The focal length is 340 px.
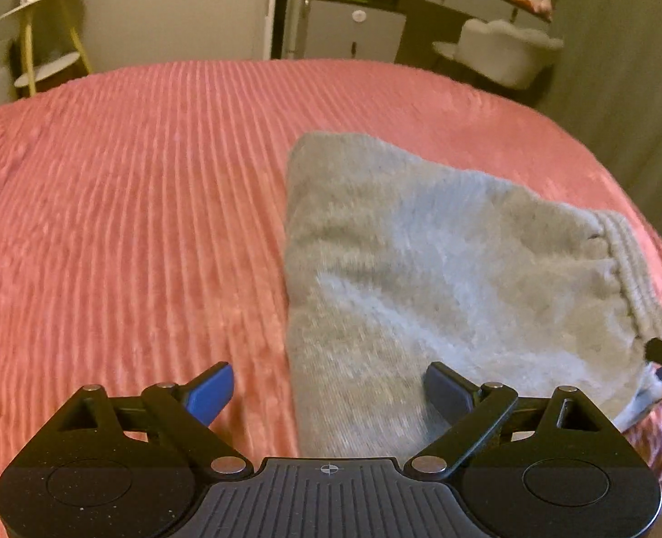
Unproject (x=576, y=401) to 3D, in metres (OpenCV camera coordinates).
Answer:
(0.071, 0.037, 0.076)

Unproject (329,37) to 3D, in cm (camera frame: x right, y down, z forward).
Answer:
(-0.4, -96.0, 119.2)

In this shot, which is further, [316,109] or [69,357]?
[316,109]

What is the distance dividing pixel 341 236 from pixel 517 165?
384 millimetres

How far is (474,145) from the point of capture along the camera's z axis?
1.462 feet

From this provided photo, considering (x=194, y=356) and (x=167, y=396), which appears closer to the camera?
(x=167, y=396)

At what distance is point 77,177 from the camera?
29.9 centimetres

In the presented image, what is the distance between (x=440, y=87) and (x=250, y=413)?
61.8 centimetres

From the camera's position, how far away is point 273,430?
0.190 meters

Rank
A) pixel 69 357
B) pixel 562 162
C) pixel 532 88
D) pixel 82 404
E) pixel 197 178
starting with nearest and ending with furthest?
pixel 82 404 → pixel 69 357 → pixel 197 178 → pixel 562 162 → pixel 532 88

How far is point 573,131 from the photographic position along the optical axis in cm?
119.7

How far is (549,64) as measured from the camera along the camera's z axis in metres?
1.112

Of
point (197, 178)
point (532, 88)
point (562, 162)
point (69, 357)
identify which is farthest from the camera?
point (532, 88)

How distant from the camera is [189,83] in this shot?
1.419ft

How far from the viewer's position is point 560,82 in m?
1.196

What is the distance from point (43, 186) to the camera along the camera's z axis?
0.936 feet

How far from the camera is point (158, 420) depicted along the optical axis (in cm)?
7.6

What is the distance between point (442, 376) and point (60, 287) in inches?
11.51

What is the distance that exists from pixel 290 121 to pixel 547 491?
42.0 cm

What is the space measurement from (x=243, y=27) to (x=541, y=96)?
5.041ft

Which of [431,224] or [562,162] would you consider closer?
[431,224]

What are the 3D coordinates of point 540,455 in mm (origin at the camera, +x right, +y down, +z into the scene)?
(45, 39, 56)

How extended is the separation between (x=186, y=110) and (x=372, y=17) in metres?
1.171
